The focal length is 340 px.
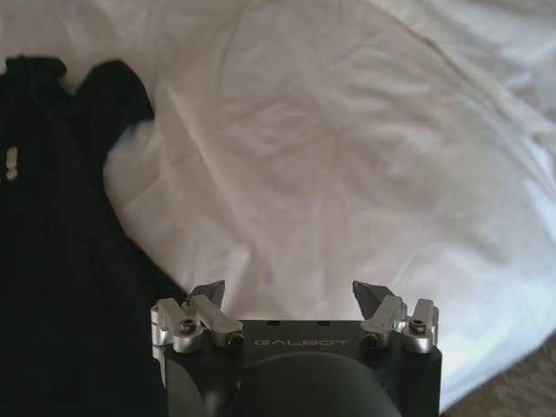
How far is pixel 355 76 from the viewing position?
405 mm

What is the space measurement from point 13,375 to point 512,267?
1.521 feet

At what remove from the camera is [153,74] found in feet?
1.544

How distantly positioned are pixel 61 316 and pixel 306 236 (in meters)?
0.238

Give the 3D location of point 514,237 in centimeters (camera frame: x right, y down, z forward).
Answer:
(23.1, 2.9, 33.6)

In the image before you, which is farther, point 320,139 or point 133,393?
point 320,139

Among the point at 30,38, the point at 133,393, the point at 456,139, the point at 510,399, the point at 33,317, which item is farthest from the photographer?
the point at 510,399

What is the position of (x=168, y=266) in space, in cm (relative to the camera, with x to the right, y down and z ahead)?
(-10.6, 5.7, 33.1)

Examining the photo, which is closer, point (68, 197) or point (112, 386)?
point (112, 386)

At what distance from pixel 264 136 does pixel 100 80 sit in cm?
25.5

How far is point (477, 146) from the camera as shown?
361mm

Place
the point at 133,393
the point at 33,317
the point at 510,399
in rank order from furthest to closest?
the point at 510,399 → the point at 33,317 → the point at 133,393

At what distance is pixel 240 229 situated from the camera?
1.109ft

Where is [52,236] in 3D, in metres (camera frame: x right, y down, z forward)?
(-0.237, 0.029, 0.354)

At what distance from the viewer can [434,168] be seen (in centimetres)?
35.5

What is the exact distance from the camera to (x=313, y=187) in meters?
0.350

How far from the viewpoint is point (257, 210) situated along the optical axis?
34.4cm

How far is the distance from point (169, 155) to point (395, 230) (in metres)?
0.257

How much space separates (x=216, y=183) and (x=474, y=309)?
282 mm

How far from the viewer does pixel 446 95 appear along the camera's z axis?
15.22 inches

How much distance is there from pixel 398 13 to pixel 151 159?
0.360 m

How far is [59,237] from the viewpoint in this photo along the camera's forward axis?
35.1 cm

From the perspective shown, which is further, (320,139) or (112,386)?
(320,139)
